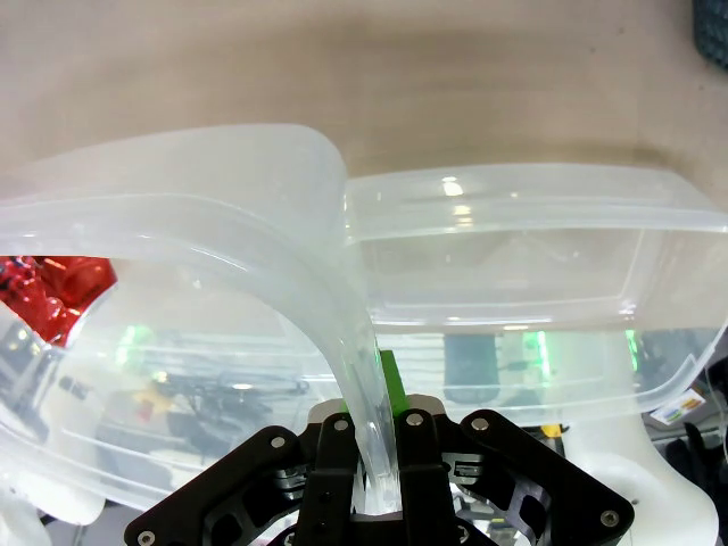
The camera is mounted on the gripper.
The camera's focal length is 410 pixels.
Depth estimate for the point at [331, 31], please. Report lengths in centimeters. 22.5 cm
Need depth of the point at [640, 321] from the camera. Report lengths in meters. 0.363 m
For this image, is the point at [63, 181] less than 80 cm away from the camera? yes
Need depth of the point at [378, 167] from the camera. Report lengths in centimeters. 29.0 cm
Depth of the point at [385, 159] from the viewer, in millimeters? 285 mm
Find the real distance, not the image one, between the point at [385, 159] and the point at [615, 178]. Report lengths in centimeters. 17.3 cm
